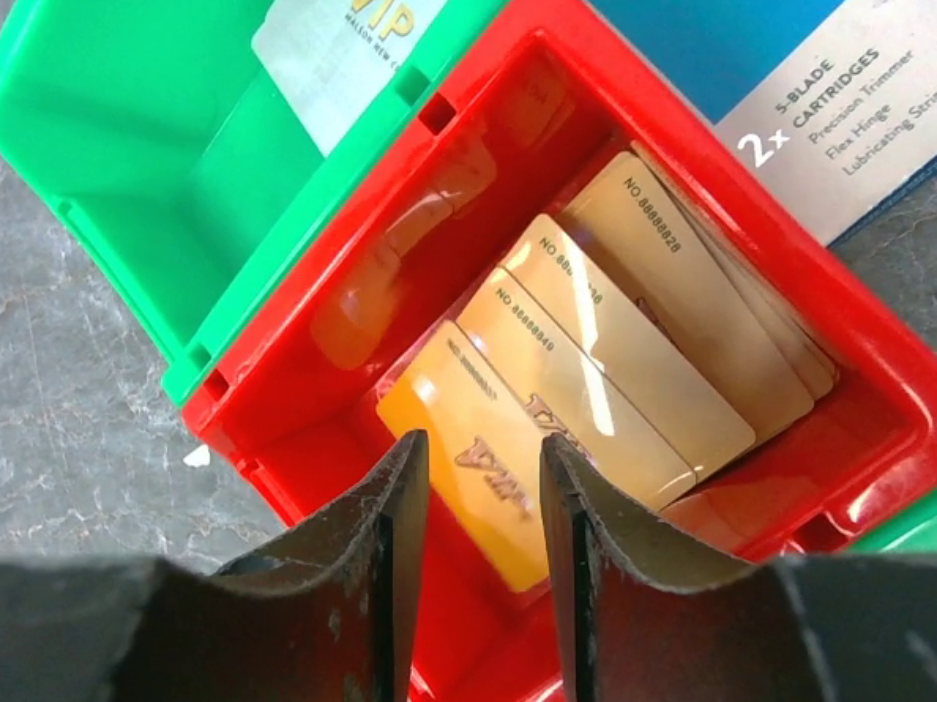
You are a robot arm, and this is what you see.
Say someone nudges the blue-and-white flat box seen at (841, 87) straight toward the middle of the picture. Would it slide right or left? Format: JSON
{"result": "left"}
If the camera rolled a half turn around its lens axis, which side of the image would the blue-and-white flat box seen at (841, 87) be on, right or left? Format: JSON
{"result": "left"}
